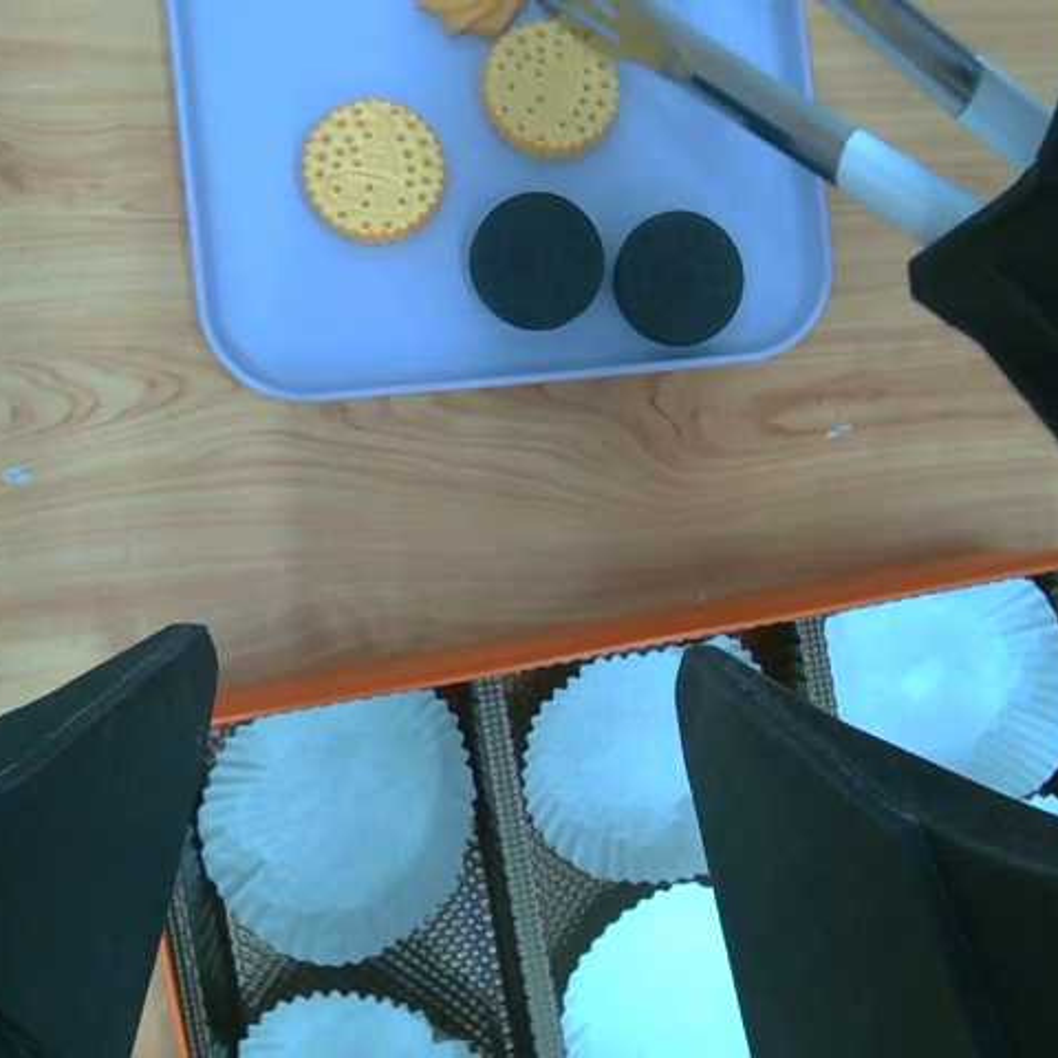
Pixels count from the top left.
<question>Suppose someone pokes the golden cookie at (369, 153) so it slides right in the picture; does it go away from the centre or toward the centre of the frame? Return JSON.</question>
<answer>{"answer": "toward the centre"}</answer>
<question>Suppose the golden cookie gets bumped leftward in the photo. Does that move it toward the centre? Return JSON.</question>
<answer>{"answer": "no"}</answer>
